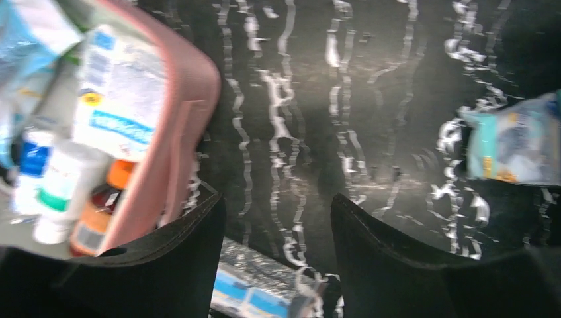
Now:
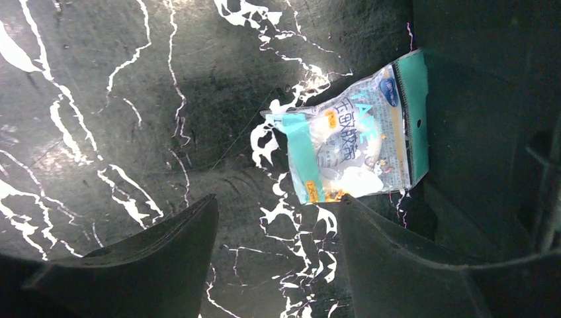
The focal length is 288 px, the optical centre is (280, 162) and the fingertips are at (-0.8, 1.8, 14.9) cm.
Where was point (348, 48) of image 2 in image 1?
[524, 81]
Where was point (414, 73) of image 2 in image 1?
out of view
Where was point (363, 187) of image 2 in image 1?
[525, 172]
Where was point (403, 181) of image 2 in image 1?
[555, 180]
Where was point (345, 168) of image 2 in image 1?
[513, 155]
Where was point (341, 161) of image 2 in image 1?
[511, 149]
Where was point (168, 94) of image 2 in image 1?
[403, 92]
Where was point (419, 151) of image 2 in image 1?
out of view
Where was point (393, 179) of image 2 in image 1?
[550, 174]
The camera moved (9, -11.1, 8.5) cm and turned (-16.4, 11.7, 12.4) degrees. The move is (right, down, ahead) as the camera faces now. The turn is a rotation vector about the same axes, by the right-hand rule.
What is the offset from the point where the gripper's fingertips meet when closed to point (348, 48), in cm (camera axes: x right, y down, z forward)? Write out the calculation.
Match in image 1: (524, 81)
Lens distortion: small
Without the rotation = (524, 81) rotated by (16.4, -11.7, -12.4) degrees = (433, -47)
Shift in y = -47 - 48 = -95 px
Pixels from centre = -47 - 162 = -209 px
Depth = (focal length * move down - pixels from centre * move ahead) / shift = (288 * (-11.1) - (-209) * 8.5) / (-95) = (-3196.8 - (-1776.5)) / (-95) = -1420.3 / (-95) = 15.0 cm
Right of the camera = (x - centre x) * depth / focal length = (348 - 280) * 15.0 / 288 = 3.5 cm
Down from the camera = (y - centre y) * depth / focal length = (48 - 162) * 15.0 / 288 = -5.9 cm
From the fingertips = (right, down, depth) - fingertips = (3.5, -5.9, 15.0) - (-0.8, 1.8, 14.9) = (4.3, -7.7, 0.1) cm
Would closing now pinch that exact spot? no
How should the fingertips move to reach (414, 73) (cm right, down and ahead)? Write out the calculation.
Match in image 1: out of view, so can't triangulate
Estimated depth ~ 15.1 cm
Right of the camera = (x - centre x) * depth / focal length = (414 - 280) * 15.1 / 288 = 7.0 cm
Down from the camera = (y - centre y) * depth / focal length = (73 - 162) * 15.1 / 288 = -4.7 cm
From the fingertips = (right, down, depth) - fingertips = (7.0, -4.7, 15.1) - (-0.8, 1.8, 14.9) = (7.8, -6.5, 0.2) cm
Would closing now pinch that exact spot? no
